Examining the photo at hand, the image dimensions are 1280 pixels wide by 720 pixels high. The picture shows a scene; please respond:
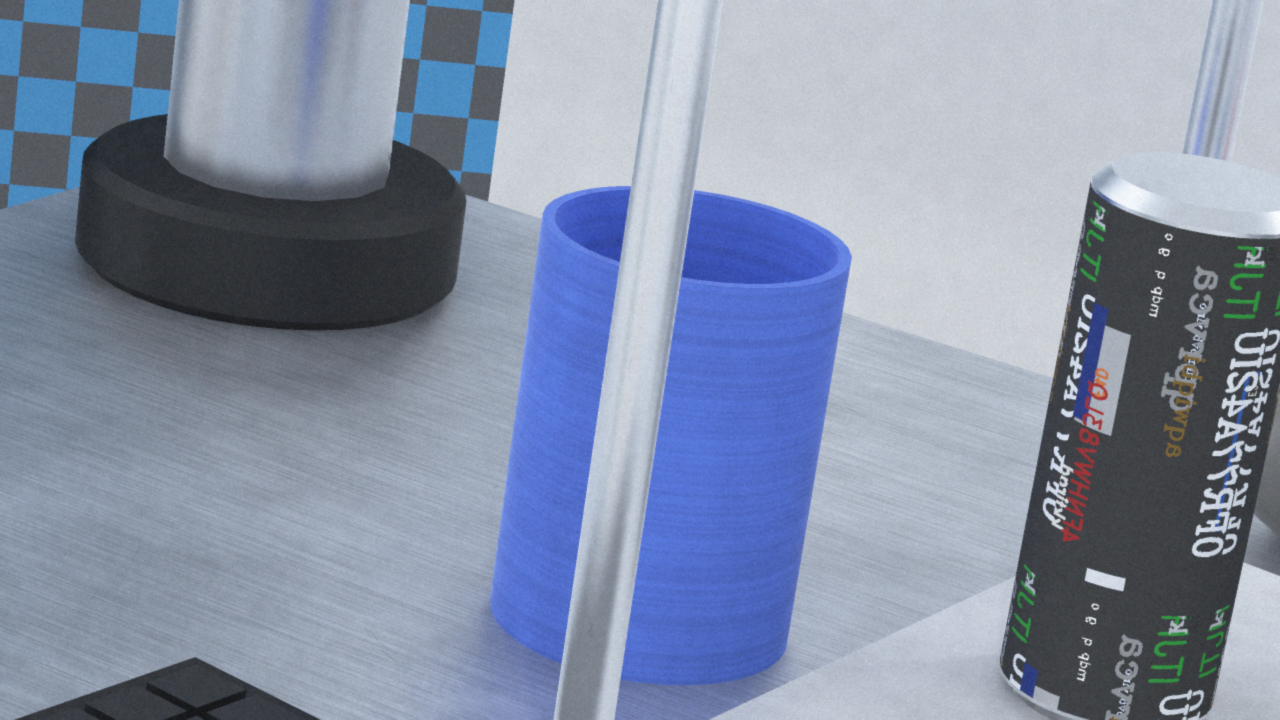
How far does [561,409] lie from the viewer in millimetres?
870

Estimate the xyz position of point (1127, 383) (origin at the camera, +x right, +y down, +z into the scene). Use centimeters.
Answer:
(11.3, 0.5, 82.1)

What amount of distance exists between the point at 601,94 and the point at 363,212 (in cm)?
34.4

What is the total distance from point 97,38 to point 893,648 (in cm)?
223.2

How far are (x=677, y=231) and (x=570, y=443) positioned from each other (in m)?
0.141

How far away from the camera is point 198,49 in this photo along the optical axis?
3.587 feet

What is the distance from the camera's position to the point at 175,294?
108.5cm

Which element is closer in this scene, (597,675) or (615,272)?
(597,675)

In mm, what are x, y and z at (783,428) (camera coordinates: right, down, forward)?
(35, 17, 870)

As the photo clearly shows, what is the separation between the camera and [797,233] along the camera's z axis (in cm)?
90.8

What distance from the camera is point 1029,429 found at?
109.9 centimetres

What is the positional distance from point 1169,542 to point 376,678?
19.4cm

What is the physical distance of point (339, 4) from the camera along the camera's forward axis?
1080 millimetres

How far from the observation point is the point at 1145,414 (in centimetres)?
82.1

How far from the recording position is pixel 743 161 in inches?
55.18

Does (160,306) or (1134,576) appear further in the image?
(160,306)

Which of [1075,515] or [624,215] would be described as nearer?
[1075,515]
